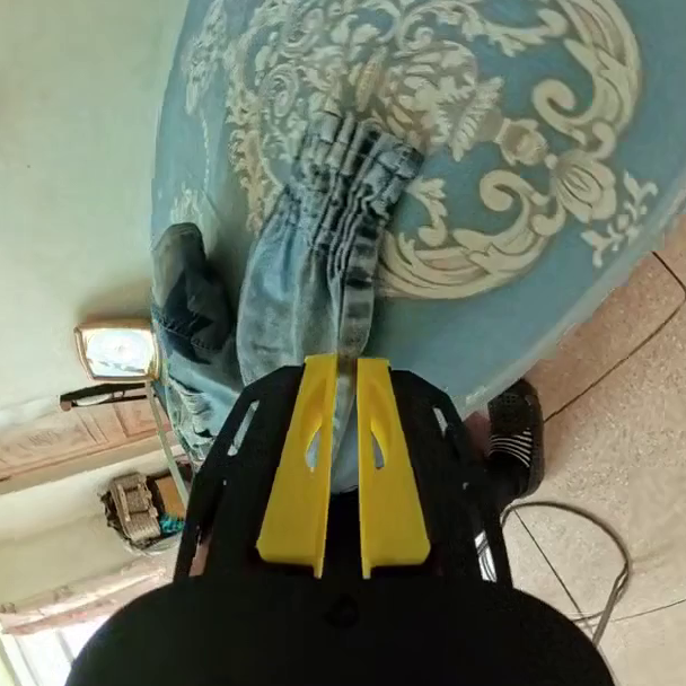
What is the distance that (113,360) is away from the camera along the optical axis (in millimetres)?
1018

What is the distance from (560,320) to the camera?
139mm

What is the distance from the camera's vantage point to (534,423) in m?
0.501

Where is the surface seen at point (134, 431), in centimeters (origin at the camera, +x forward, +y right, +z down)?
(167.3, -130.6, 53.0)

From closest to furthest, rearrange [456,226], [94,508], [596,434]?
1. [456,226]
2. [596,434]
3. [94,508]

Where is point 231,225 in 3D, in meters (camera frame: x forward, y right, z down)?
(0.326, -0.122, -0.131)

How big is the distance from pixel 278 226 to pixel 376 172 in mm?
80

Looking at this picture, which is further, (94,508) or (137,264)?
(94,508)

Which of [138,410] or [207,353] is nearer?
[207,353]

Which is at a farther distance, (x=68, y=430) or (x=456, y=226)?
(x=68, y=430)

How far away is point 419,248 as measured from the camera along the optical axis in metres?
0.139

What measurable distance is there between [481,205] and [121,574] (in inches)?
124.83

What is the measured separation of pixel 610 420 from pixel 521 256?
513mm

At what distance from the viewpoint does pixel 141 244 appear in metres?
0.824

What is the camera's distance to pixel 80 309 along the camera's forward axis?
0.836 metres

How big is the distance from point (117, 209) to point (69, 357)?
63.0 cm

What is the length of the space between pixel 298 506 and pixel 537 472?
2.014ft

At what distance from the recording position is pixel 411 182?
0.435 feet

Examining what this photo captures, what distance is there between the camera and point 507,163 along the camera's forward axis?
10.0 cm

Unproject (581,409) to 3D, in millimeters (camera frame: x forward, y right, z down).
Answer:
(452, 420, 108)

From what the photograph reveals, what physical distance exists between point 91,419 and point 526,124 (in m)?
1.941

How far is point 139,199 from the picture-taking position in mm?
717

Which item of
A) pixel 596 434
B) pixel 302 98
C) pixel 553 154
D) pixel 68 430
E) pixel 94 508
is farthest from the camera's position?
pixel 94 508
